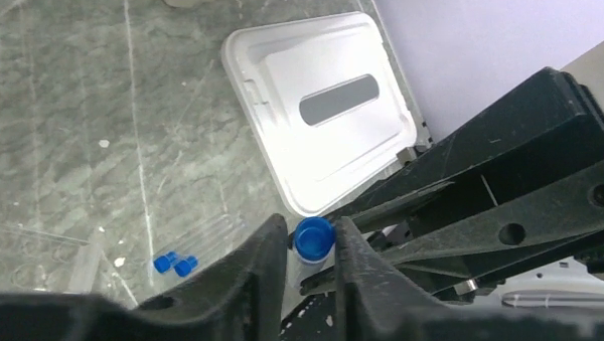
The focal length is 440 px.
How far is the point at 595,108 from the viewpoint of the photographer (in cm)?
15.8

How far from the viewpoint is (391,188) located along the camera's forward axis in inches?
6.61

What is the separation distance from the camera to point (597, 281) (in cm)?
40.5

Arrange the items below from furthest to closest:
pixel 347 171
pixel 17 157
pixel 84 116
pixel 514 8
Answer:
pixel 514 8, pixel 347 171, pixel 84 116, pixel 17 157

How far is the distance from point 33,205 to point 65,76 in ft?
0.336

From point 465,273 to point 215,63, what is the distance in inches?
13.55

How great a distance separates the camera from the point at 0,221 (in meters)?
0.300

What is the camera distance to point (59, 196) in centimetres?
32.7

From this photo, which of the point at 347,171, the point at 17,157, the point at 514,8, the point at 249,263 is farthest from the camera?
the point at 514,8

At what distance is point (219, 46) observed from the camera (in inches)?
17.83

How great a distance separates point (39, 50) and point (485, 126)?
0.328 metres

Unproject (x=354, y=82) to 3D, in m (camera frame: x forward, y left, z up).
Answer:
(0.574, -0.071, 0.116)

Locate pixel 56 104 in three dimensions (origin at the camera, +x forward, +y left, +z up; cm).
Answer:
(33.7, 18.4, 5.0)

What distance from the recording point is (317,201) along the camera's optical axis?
0.491 meters

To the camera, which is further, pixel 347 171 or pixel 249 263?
pixel 347 171

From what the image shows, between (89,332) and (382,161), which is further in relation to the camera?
(382,161)

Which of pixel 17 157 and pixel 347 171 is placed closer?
pixel 17 157

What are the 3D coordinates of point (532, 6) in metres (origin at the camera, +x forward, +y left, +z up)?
(0.593, -0.326, 0.233)

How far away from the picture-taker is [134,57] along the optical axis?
38.8 cm

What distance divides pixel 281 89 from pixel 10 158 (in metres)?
0.259

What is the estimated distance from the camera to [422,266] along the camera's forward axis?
0.553 ft

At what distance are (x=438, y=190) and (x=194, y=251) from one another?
268 mm

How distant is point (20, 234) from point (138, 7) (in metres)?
0.218
